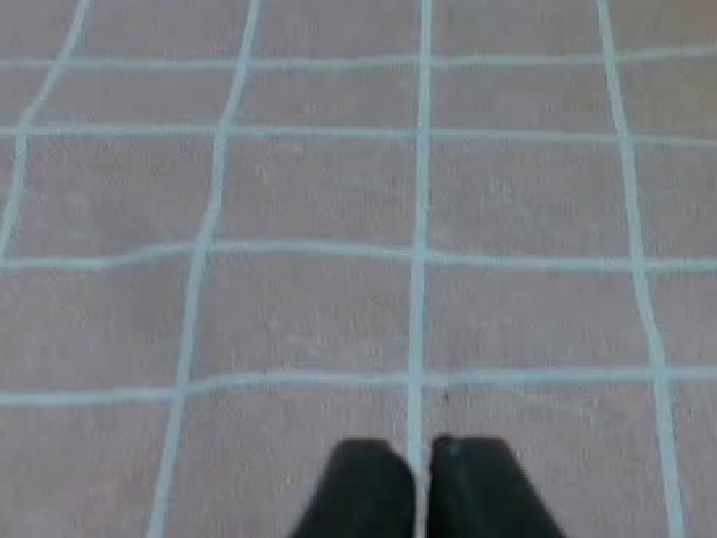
Is the spot at pixel (576, 66) more than 610 mm from where the picture was taken? (yes/no)
Answer: no
distance from camera to the spot at pixel (329, 108)?
Answer: approx. 354 mm
The spot at pixel (195, 218) — depth?
Answer: approx. 326 mm
How far off is the spot at pixel (82, 450) from whoever took this picture?
Answer: approx. 280 mm
